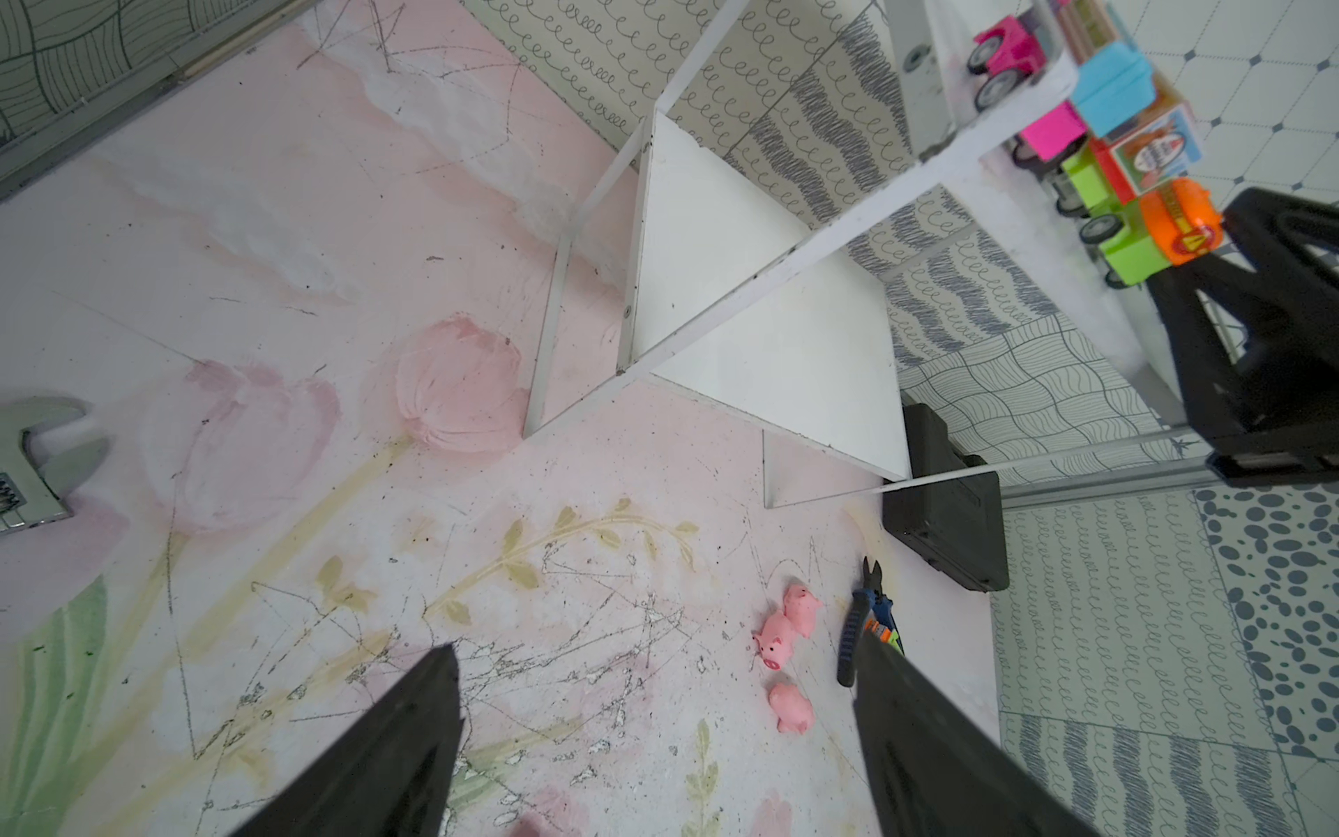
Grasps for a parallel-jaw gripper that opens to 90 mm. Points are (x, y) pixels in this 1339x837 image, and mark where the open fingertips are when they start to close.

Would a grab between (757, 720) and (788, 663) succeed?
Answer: Yes

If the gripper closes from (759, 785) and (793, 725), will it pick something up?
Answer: No

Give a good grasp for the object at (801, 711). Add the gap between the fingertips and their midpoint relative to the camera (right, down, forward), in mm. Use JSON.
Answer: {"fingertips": [[762, 731], [799, 678]], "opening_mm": 68, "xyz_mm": [119, 269, 455]}

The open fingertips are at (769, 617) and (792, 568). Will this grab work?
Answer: No

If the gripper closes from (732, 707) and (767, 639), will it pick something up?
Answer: No

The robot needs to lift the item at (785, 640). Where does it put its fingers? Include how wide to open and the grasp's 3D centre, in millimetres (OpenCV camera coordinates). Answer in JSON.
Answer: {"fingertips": [[751, 669], [781, 606]], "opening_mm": 71, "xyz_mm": [107, 214, 467]}

